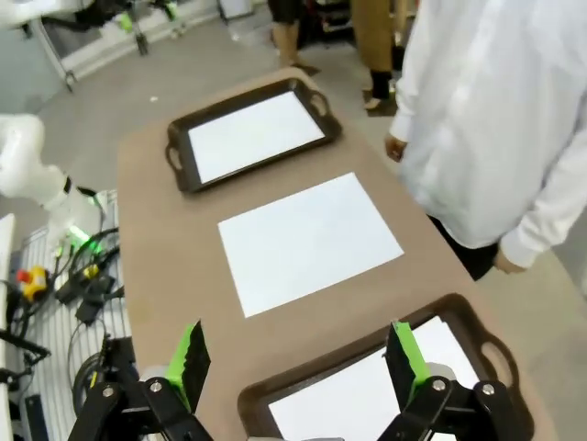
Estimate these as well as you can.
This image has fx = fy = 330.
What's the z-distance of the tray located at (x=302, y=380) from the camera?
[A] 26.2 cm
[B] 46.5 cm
[B] 46.5 cm
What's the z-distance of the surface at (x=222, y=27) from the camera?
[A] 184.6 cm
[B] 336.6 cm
[B] 336.6 cm
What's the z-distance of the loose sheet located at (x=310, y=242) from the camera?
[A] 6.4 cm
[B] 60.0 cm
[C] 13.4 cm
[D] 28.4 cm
[B] 60.0 cm
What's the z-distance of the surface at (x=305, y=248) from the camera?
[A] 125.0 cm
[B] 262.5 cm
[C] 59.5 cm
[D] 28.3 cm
[C] 59.5 cm
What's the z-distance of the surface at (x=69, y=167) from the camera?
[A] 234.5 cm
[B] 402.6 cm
[A] 234.5 cm
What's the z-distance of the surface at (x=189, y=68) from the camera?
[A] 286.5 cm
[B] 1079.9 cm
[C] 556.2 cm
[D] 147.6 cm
[A] 286.5 cm
